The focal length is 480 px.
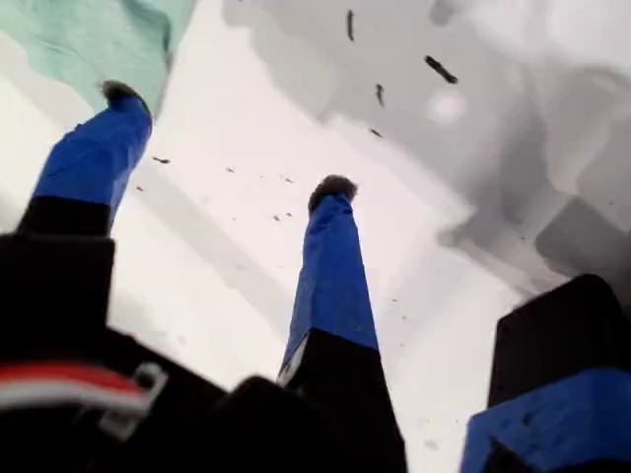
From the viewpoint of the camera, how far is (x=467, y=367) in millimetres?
260

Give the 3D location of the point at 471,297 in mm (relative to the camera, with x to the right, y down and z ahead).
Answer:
(77, 29, 235)

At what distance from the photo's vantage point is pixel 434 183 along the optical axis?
0.694ft

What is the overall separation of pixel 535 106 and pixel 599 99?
0.067 feet

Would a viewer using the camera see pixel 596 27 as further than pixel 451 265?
No

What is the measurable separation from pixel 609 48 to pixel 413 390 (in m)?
0.205

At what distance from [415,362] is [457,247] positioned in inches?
3.37

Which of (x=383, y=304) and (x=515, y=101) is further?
(x=383, y=304)

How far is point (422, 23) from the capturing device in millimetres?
180

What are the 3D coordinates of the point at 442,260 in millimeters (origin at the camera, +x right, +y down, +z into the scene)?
(62, 11, 231)

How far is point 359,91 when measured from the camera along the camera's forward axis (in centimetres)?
20.5

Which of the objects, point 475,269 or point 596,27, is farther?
point 475,269

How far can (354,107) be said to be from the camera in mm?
210

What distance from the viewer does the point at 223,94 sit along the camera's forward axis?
0.788 feet

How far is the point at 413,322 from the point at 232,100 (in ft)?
0.491

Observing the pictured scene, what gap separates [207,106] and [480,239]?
0.491 feet

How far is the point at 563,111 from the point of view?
6.98 inches

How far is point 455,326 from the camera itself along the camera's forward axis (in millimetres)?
249

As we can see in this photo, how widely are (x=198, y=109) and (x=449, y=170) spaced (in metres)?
0.132

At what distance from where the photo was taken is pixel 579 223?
0.642ft

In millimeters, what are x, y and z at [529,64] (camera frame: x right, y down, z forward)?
(77, -61, 173)
